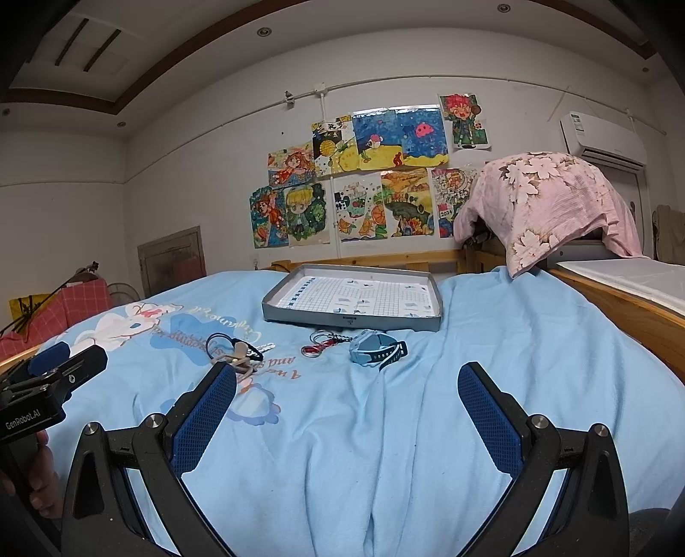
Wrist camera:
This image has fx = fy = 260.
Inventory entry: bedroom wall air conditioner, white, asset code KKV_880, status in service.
The point at 249,189 from the blue wristwatch at 377,348, distance? No need to be exact.
149 cm
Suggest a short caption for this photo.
Robot grippers over a bedroom bed
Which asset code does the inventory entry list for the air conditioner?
The asset code listed is KKV_880.
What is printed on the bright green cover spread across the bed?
The cover is light blue rather than green, and it has cartoon-like shapes and lettering printed on it.
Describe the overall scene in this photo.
A bed with a light blue printed cover fills the foreground, holding a shallow tray and a few small items, with dark gripper jaws reaching in from the bottom. Behind it, colourful children's-style pictures hang on a white wall, and a pink floral cloth is draped over something near an air conditioner.
Calculate the distance from the pink floral cloth at 544,206 to the shallow grey tray at 351,319. No need to be exact.
54 cm
Looking at this photo, what's the depth of the blue wristwatch at 377,348? No need to be exact.
39 cm
